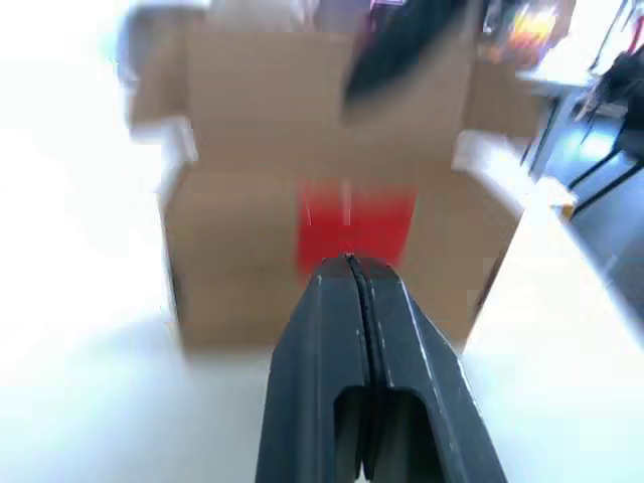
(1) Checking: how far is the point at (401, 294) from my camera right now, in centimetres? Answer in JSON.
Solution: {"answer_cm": 7}
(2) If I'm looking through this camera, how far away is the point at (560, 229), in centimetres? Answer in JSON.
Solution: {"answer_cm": 33}
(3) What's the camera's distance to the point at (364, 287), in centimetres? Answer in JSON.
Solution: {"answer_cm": 7}
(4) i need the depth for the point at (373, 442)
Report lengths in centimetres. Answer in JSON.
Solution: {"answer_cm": 6}
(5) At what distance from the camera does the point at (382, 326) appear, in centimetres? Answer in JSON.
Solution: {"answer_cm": 6}
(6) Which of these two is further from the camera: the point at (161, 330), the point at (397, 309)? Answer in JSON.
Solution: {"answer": "point at (161, 330)"}
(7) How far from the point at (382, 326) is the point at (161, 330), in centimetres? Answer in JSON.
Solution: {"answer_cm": 16}
